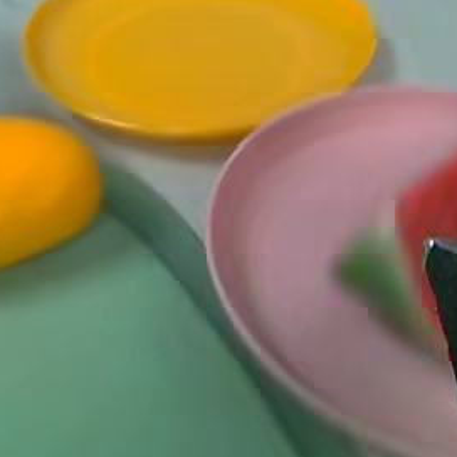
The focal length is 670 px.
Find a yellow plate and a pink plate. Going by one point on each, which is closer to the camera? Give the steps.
Yellow plate: at (177, 42), depth ~ 39.7 cm
Pink plate: at (304, 183), depth ~ 29.3 cm
Comparison: 29.3 < 39.7
Answer: pink plate
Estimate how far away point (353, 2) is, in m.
0.385
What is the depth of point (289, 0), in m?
0.413
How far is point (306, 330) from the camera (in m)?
0.240
